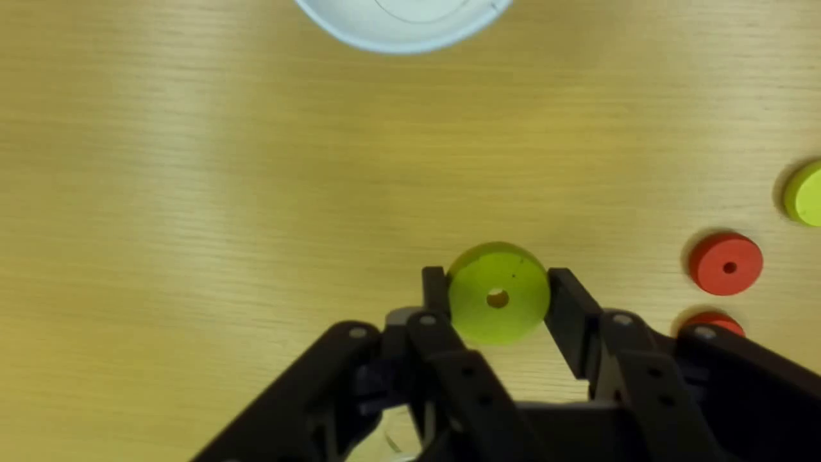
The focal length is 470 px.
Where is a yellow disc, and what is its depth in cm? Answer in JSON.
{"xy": [476, 305], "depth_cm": 15.6}
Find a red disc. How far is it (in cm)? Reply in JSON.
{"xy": [728, 265], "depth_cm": 27.2}
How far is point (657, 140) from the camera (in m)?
0.26
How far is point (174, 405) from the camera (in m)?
0.34
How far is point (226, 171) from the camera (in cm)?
27.8
